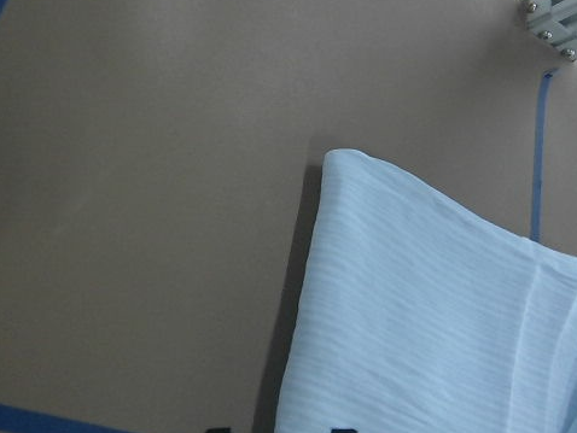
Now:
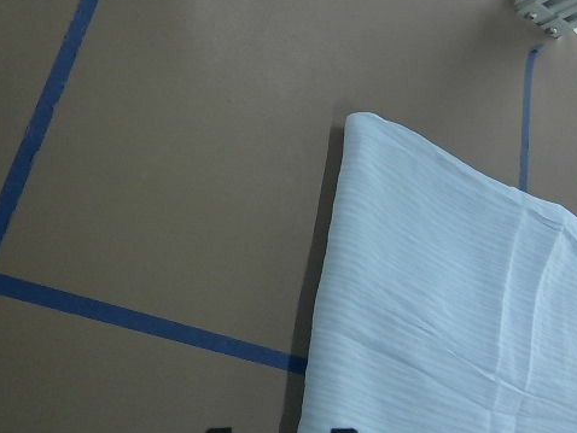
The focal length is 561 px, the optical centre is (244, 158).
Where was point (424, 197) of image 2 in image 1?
[419, 251]
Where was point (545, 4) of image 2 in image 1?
[561, 22]
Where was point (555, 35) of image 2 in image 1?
[572, 58]
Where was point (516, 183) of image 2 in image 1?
[527, 232]
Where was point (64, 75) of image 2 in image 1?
out of view
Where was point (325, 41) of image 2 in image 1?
[302, 61]
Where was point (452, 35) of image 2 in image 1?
[454, 56]
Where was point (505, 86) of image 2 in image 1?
[515, 116]
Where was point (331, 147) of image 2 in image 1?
[305, 191]
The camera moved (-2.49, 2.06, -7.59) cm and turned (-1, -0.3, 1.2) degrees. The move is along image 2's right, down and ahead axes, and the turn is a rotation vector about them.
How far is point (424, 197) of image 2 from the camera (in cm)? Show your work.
Same point in image 1: (419, 251)
Lens distortion: small
Corrected for the turn = (419, 251) rotated by (1, 0.3, -1.2) degrees = (424, 237)
Parallax in y = 237 − 197 = 40 px
Pixels from centre = 237 − 158 = 79 px
Depth = (focal length × move down − pixels from centre × move ahead) / parallax = (561 × 2.06 − 79 × (-7.59)) / 40 = (1155.66 − (-599.61)) / 40 = 1755.27 / 40 = 43.9 cm
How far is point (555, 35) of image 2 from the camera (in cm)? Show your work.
Same point in image 1: (572, 58)
Lens distortion: small
Corrected for the turn = (572, 58) rotated by (1, 0.3, -1.2) degrees = (575, 41)
Parallax in x = 575 − 555 = 20 px
Pixels from centre = 575 − 244 = 331 px
Depth = (focal length × move right − pixels from centre × move ahead) / parallax = (561 × (-2.49) − 331 × (-7.59)) / 20 = (-1396.89 − (-2512.29)) / 20 = 1115.4 / 20 = 55.8 cm
